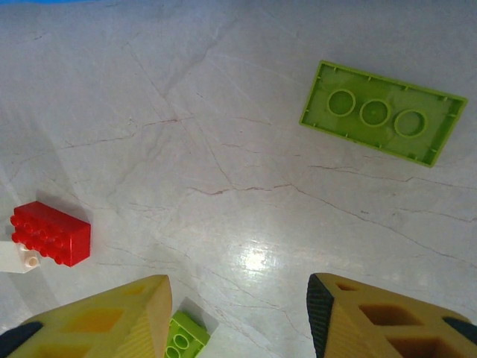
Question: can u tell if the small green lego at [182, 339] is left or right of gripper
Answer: left

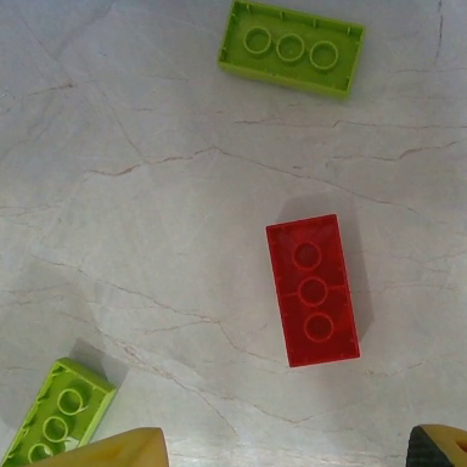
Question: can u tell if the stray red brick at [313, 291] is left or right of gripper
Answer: right

